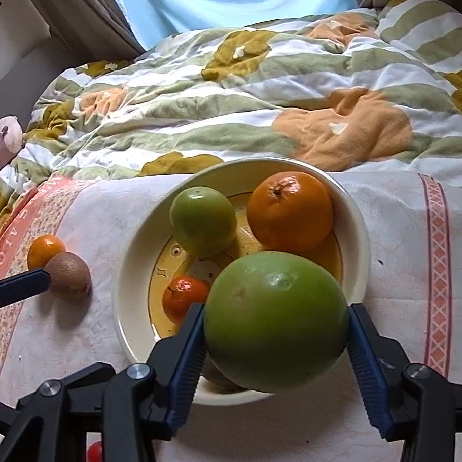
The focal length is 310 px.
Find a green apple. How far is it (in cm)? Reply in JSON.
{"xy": [276, 314], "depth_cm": 8.9}
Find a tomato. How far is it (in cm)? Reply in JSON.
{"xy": [186, 291], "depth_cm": 20.3}
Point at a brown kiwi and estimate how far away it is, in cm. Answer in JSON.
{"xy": [71, 280], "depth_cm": 25.3}
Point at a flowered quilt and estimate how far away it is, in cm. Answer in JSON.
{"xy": [397, 87], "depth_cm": 54.7}
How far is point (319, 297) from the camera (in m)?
0.09
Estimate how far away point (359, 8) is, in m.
0.92
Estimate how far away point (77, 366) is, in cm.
23.0
